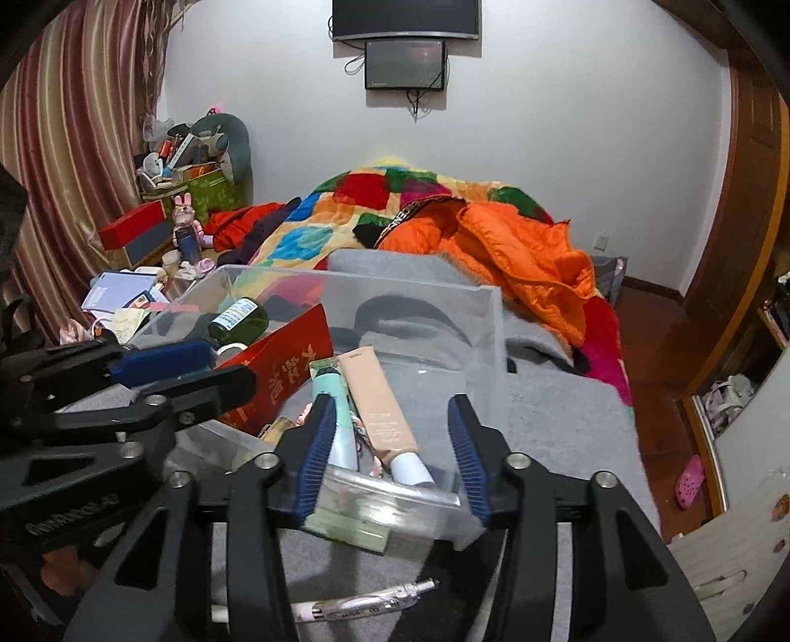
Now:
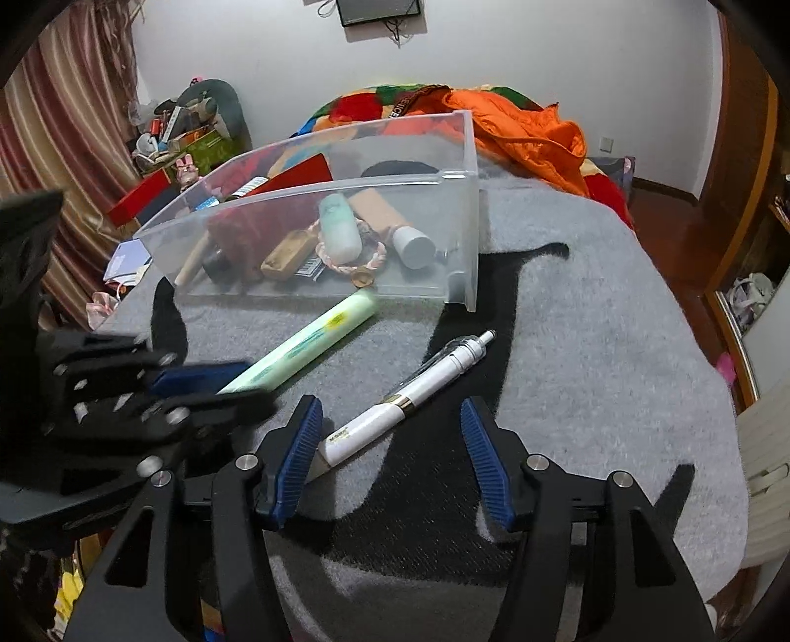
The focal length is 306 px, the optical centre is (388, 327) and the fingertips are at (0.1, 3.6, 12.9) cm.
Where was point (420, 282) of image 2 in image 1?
[413, 514]
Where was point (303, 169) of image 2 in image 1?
[299, 326]
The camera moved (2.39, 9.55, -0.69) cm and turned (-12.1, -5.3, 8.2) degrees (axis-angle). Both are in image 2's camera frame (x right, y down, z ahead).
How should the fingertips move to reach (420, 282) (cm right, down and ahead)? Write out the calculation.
In image 1: (413, 514)
Lens distortion: too large to triangulate
Depth ~ 15.3 cm
Right of the camera = (x - centre x) * depth / focal length = (420 - 388) * 15.3 / 306 = 1.6 cm
Down from the camera = (y - centre y) * depth / focal length = (282 - 327) * 15.3 / 306 = -2.2 cm
From the fingertips = (right, down, depth) - fingertips = (1.6, -2.2, 15.3) - (0.1, 3.6, 12.9) = (1.5, -5.8, 2.4) cm
If I closed now, would that point be between the fingertips? no
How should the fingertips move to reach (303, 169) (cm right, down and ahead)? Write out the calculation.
In image 1: (299, 326)
Lens distortion: too large to triangulate
Depth ~ 23.0 cm
Right of the camera ~ -7.3 cm
Down from the camera ~ -13.6 cm
From the fingertips = (right, down, depth) - fingertips = (-7.3, -13.6, 23.0) - (0.1, 3.6, 12.9) = (-7.4, -17.2, 10.1) cm
If I closed now, would that point be between the fingertips? no
